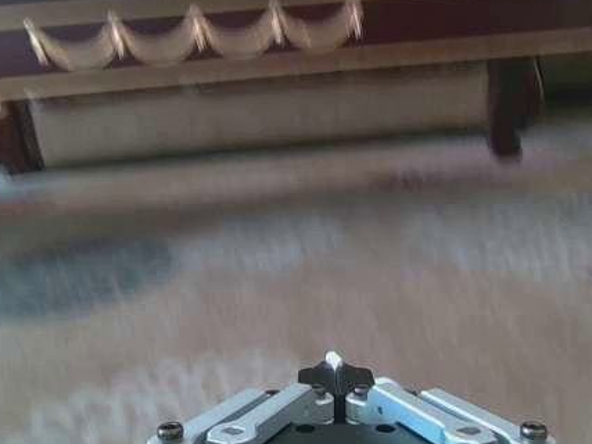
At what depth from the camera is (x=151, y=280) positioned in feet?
2.92

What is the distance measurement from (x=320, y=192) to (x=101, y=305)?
27.63 inches

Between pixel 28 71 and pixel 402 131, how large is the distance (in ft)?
4.78

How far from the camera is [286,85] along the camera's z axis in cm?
193.8

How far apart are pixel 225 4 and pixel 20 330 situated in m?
0.53

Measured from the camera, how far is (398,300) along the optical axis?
73.2 centimetres

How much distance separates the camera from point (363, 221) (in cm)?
109.9

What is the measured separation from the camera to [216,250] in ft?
3.29

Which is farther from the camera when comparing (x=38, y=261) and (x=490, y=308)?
(x=38, y=261)

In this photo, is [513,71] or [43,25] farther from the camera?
[513,71]

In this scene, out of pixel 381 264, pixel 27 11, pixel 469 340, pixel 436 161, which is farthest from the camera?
pixel 436 161

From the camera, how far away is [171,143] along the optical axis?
6.499ft

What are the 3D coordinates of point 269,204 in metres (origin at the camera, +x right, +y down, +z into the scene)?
(-0.062, -0.040, 1.294)

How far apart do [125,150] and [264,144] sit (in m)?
0.50

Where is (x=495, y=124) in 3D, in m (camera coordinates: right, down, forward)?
(0.565, -0.276, 1.539)

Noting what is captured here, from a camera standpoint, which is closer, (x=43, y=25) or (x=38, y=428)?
(x=38, y=428)

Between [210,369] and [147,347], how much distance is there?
0.350 feet

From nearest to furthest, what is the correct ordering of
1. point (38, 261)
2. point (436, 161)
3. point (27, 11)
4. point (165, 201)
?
point (27, 11)
point (38, 261)
point (165, 201)
point (436, 161)

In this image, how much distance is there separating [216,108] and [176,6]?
1209 millimetres

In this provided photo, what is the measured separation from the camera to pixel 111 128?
76.87 inches

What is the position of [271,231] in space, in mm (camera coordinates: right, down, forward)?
(-49, 19, 1091)

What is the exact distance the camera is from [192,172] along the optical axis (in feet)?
5.91

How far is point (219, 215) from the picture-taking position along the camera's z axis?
4.095 ft
